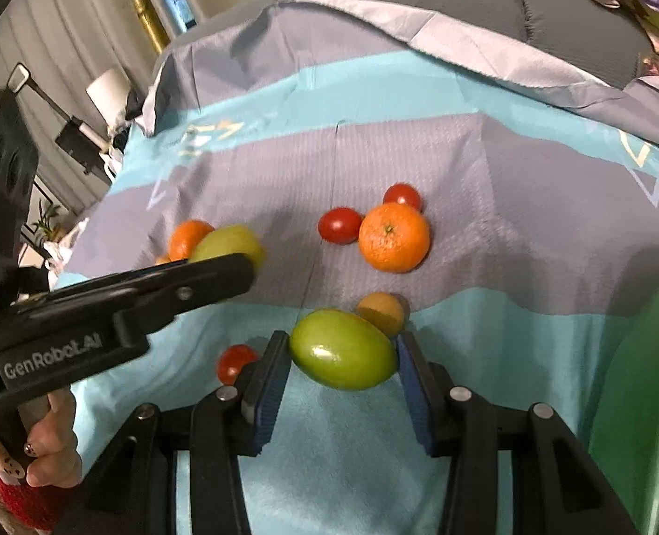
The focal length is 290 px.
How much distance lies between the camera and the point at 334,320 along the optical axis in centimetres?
11.2

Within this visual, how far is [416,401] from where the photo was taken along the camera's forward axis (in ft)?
0.267

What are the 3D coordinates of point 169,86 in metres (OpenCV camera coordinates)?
(-0.348, -0.382, 0.450)

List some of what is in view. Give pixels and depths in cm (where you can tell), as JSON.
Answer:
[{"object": "mango", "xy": [226, 244], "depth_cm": 13.2}, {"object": "green bowl", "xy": [658, 373]}, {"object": "small orange-brown fruit", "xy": [381, 313], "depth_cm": 14.6}, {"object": "green oval fruit", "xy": [344, 355], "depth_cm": 10.4}]

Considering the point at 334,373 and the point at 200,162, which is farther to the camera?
the point at 200,162

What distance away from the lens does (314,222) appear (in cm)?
22.2

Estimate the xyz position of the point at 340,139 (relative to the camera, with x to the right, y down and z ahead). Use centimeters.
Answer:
(0.9, -11.3, 23.5)

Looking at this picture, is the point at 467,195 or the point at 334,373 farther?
the point at 467,195

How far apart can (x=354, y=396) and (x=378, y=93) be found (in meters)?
0.347

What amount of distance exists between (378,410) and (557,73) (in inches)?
16.94

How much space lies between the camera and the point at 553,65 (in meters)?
0.216

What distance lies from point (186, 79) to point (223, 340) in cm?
56.0

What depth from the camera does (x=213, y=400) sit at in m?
0.074

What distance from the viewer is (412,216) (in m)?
0.157

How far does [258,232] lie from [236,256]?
0.384 ft

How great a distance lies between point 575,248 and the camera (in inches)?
5.53

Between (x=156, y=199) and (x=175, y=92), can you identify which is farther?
(x=175, y=92)

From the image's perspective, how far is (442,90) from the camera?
11.44 inches
